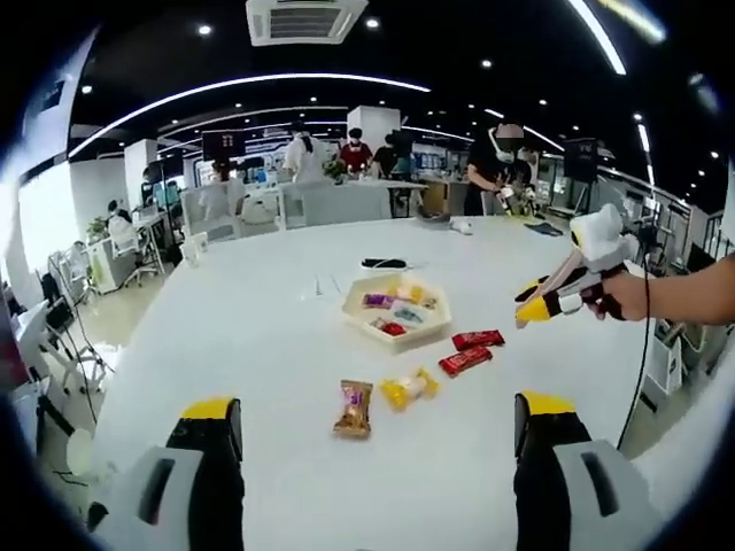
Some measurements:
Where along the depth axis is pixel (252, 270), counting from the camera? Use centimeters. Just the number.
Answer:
64.4
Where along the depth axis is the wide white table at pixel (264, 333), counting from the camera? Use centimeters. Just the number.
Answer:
40.6
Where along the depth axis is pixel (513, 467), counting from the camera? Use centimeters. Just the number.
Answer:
18.7
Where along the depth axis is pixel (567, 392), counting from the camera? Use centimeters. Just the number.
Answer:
26.8
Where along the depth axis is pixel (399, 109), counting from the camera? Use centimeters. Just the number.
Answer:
488.3
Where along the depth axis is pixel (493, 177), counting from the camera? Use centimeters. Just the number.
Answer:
144.6
